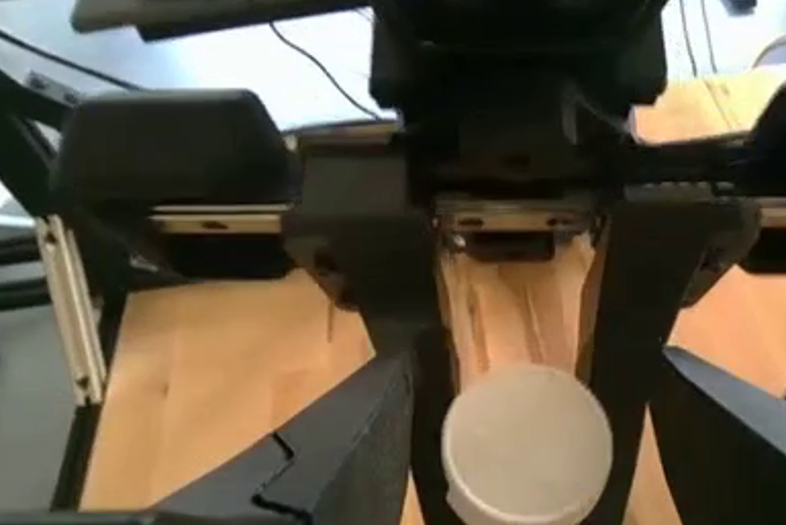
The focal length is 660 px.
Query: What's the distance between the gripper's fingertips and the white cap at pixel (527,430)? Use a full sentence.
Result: The gap from the gripper tips to the white cap at pixel (527,430) is around 1.0 cm.
